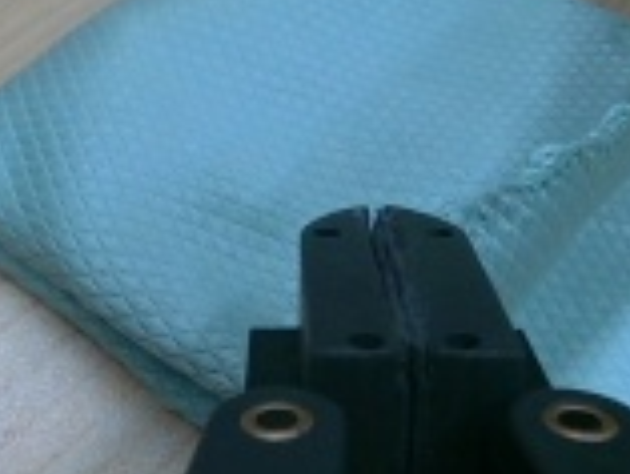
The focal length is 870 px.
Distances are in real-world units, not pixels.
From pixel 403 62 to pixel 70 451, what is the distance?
0.095 m

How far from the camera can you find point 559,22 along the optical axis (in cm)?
18.1

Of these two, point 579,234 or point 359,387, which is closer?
point 359,387

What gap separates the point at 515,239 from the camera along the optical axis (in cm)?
12.0

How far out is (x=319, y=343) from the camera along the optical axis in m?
0.079

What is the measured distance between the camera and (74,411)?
0.131 metres

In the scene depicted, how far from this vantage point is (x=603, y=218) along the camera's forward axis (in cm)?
15.8

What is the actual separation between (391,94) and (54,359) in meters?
0.078

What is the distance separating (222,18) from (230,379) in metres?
0.081

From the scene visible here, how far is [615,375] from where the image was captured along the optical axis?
0.133 metres

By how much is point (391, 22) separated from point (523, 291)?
0.220 ft

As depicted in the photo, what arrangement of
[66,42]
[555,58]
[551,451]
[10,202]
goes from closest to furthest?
[551,451] → [10,202] → [66,42] → [555,58]

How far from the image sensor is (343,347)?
0.079 metres

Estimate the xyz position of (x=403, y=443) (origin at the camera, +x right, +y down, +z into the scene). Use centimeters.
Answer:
(0.8, 1.9, 7.8)

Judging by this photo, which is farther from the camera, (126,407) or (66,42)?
(66,42)

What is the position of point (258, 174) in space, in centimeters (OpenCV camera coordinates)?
(-0.9, -1.0, 14.4)

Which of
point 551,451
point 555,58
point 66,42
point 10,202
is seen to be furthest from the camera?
point 555,58

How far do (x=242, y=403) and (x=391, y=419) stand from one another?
14 millimetres

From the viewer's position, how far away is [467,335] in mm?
81

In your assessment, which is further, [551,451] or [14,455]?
[14,455]

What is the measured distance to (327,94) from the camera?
163mm

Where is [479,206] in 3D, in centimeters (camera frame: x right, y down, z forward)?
(2.3, -0.4, 12.3)

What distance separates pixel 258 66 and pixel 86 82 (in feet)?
0.112
